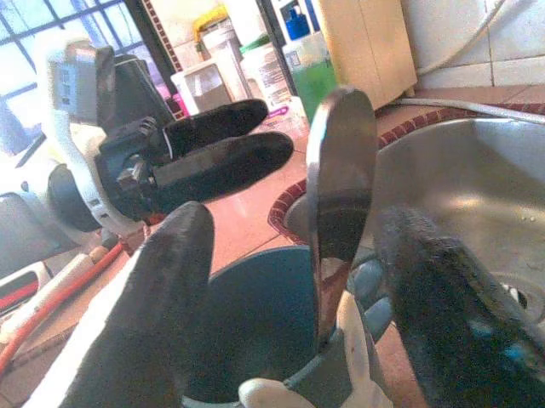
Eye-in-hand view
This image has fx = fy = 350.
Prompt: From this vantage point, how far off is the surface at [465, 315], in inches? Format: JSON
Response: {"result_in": 2.4}

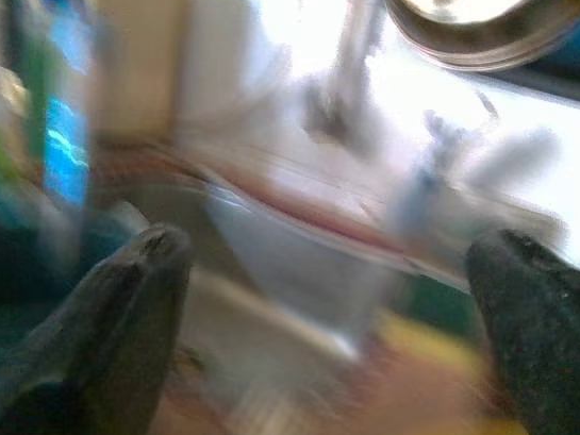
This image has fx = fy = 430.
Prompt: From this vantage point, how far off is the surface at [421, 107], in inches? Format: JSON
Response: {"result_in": 21.1}

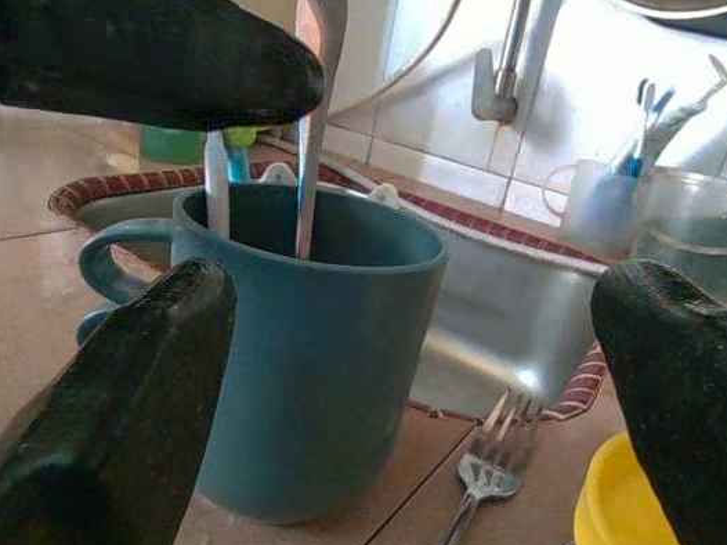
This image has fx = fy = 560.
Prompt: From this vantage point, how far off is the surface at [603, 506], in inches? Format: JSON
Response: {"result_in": 4.9}

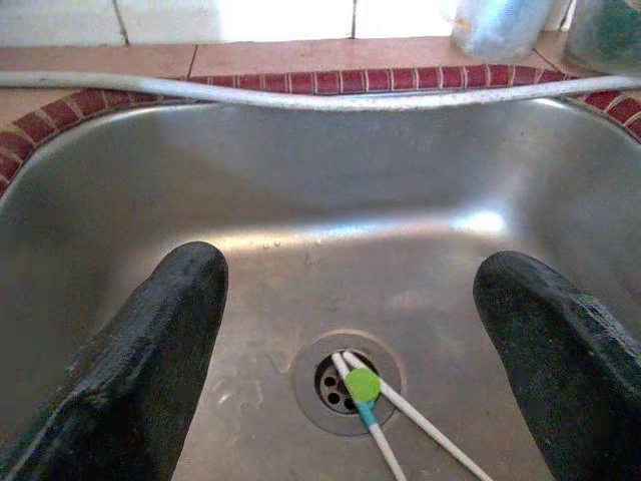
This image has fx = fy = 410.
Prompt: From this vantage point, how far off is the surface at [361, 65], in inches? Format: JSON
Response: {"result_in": 12.3}

